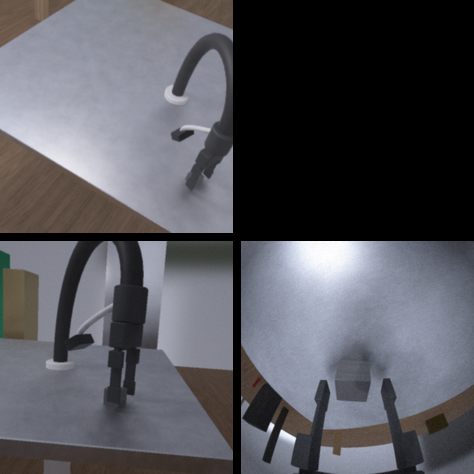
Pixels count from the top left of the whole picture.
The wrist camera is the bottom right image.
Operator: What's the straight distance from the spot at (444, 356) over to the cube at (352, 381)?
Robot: 14.0 cm.
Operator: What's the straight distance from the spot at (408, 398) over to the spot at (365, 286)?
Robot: 19.1 cm.
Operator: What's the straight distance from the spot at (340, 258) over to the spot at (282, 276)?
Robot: 6.9 cm.
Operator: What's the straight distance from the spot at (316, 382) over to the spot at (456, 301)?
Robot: 23.0 cm.
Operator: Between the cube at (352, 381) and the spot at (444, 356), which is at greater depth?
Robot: The spot at (444, 356).
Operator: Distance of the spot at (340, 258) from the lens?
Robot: 7.0 cm.
